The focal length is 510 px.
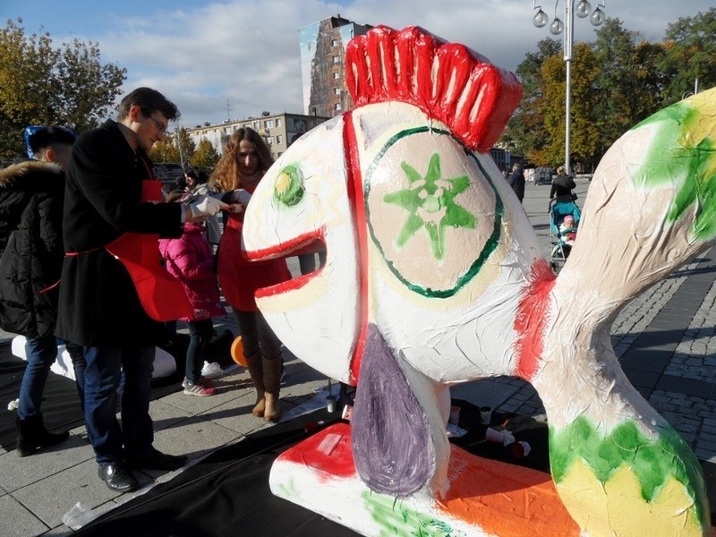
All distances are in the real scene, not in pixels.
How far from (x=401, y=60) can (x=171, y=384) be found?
3.25 meters

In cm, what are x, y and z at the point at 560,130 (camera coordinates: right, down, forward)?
(1190, -811, 3016)

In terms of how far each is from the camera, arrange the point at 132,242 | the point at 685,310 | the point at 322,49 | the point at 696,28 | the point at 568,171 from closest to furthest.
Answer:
1. the point at 132,242
2. the point at 685,310
3. the point at 322,49
4. the point at 568,171
5. the point at 696,28

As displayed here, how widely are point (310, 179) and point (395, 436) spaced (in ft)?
3.18

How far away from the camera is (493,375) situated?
173 centimetres

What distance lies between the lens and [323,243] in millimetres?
1936

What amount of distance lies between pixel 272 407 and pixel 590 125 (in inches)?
1257

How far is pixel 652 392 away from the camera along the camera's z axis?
3.45 meters

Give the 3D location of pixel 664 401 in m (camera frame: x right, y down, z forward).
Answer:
(1.98, 0.86, 3.32)

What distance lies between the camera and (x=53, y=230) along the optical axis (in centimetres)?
290

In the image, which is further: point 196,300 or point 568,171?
point 568,171

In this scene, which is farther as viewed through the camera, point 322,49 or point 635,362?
point 322,49

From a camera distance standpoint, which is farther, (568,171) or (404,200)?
(568,171)

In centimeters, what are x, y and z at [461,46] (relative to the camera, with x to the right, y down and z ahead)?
(32, -68, 157)

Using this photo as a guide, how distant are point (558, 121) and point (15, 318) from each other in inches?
1252

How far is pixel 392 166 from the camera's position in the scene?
5.55ft

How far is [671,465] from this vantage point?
1490 millimetres

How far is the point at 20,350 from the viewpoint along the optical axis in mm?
4672

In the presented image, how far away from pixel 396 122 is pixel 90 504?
2280 mm

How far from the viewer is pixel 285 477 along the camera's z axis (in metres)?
2.28

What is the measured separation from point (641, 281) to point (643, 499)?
25.4 inches

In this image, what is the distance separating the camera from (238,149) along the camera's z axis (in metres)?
2.86

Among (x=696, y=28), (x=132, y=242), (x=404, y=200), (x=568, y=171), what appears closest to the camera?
(x=404, y=200)
